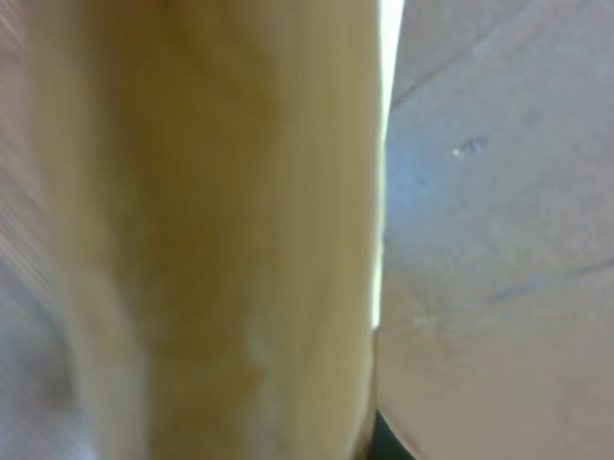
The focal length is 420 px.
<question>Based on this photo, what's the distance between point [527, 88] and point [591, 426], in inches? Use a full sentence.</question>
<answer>distance from point [527, 88] to point [591, 426] is roughly 9.4 inches</answer>
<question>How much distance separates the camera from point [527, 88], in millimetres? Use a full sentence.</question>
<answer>The depth of point [527, 88] is 209 millimetres.</answer>
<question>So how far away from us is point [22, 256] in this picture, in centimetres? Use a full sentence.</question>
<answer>In this image, the depth of point [22, 256] is roughly 28.7 centimetres.</answer>
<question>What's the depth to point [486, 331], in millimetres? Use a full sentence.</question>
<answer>The estimated depth of point [486, 331] from the camera is 299 millimetres.</answer>
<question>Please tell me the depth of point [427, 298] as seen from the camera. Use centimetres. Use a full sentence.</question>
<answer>From where the picture was taken, point [427, 298] is about 31.4 centimetres away.</answer>
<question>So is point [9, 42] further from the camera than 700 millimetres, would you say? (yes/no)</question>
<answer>no</answer>
